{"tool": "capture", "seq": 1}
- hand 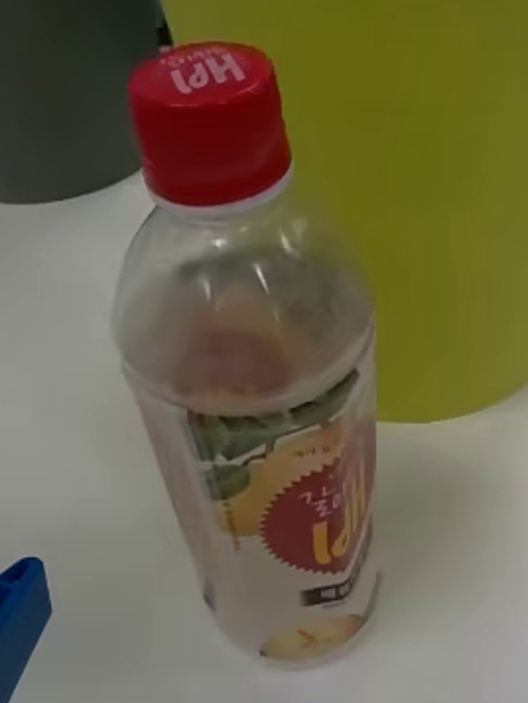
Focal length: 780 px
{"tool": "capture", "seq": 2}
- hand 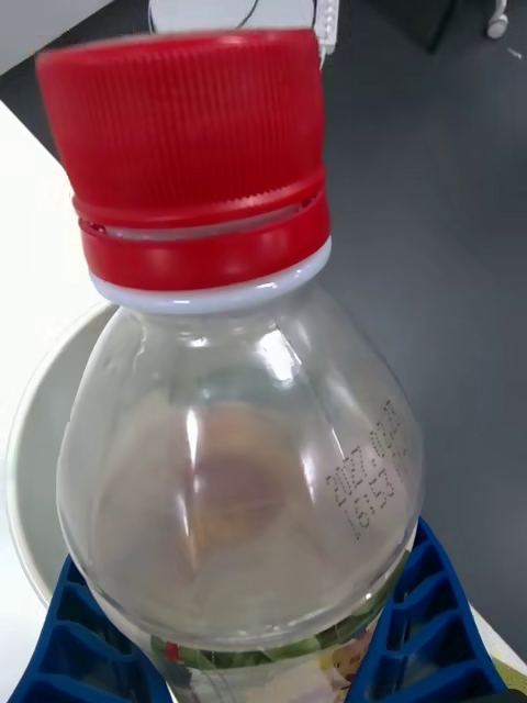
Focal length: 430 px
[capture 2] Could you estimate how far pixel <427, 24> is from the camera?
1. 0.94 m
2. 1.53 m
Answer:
2
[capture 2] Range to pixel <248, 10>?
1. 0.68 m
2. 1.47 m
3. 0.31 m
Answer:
2
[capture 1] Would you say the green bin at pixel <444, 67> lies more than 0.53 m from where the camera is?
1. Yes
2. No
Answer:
2
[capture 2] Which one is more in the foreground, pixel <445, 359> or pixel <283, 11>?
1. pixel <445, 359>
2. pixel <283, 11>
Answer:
1
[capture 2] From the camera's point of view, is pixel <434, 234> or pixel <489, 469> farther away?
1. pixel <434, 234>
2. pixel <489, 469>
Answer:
1
